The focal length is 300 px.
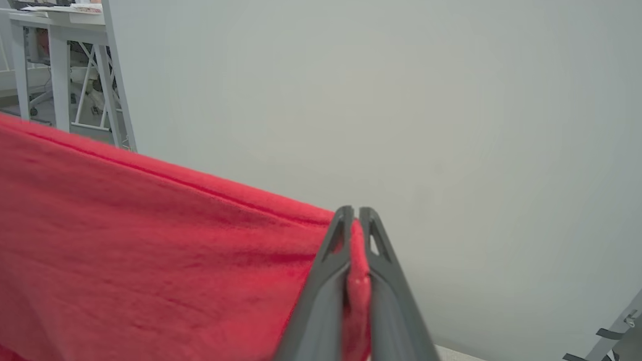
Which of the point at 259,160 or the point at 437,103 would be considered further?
the point at 259,160

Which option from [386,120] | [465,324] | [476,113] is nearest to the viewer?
[476,113]

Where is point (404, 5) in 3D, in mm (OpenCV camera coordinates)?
(117, -245, 420)

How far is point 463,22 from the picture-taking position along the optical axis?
1.298 ft

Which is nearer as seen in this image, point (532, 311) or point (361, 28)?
point (361, 28)

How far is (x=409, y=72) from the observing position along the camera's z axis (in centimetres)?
45.5

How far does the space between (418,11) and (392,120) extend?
159 millimetres

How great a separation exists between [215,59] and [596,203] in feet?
2.26

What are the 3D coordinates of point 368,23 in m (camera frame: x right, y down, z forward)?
(0.071, -0.234, 0.451)

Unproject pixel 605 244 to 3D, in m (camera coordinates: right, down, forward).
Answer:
(0.441, 0.099, 0.427)

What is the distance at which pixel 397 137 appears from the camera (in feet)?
1.66

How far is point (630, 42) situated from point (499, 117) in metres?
0.17

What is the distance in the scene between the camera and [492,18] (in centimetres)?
37.7

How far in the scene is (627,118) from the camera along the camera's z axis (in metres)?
0.36

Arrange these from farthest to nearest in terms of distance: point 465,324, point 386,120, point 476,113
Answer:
point 465,324, point 386,120, point 476,113

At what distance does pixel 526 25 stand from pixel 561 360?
2.018 ft

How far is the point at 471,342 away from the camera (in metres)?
0.61

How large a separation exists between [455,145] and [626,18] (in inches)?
9.81

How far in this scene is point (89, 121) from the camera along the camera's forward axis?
7.075 feet

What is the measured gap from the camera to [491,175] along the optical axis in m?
0.46

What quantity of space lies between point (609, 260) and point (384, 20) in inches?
20.17

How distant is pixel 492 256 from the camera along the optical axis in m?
0.51
